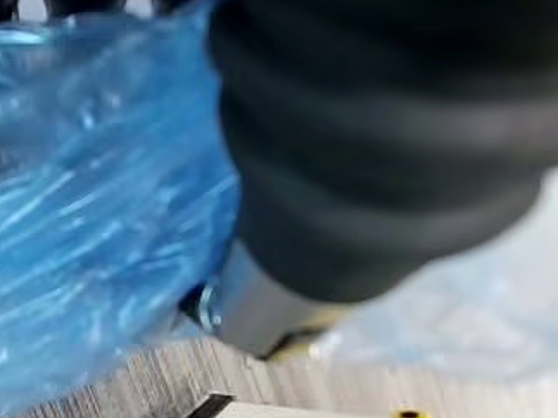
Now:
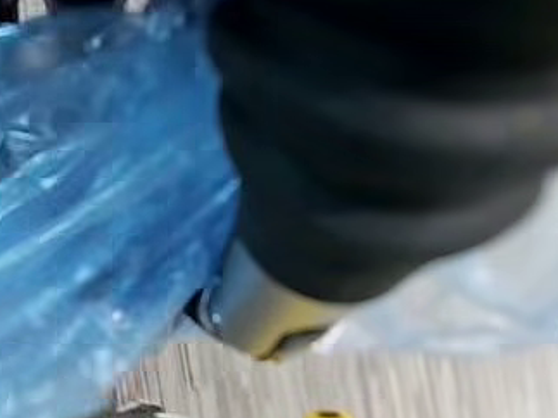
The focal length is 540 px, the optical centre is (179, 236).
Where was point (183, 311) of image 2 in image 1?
on the gripper
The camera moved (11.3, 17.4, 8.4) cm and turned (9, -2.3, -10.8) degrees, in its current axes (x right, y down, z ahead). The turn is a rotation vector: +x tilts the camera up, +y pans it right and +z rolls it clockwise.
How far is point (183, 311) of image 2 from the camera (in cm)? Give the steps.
Match in image 1: it moves with the camera, so can't triangulate
Depth by eye ≈ 11.0 cm
